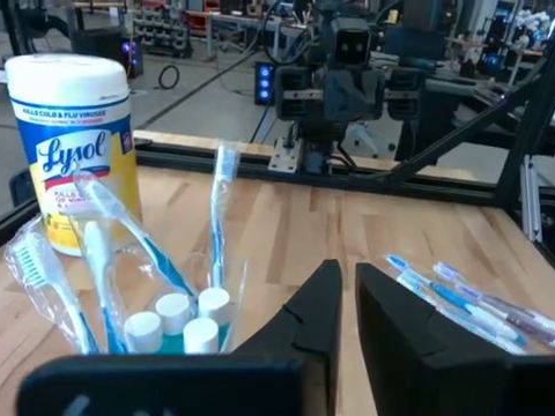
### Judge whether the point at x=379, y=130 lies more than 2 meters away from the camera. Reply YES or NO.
YES

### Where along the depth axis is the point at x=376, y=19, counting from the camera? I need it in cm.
Depth: 47.9 centimeters.

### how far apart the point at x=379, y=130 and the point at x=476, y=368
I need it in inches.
roughly 139.5 inches

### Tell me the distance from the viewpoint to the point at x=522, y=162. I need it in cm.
61.9 centimeters, roughly.

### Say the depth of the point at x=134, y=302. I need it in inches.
16.0 inches, roughly.

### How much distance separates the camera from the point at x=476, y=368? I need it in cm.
Approximately 4.1 centimeters.

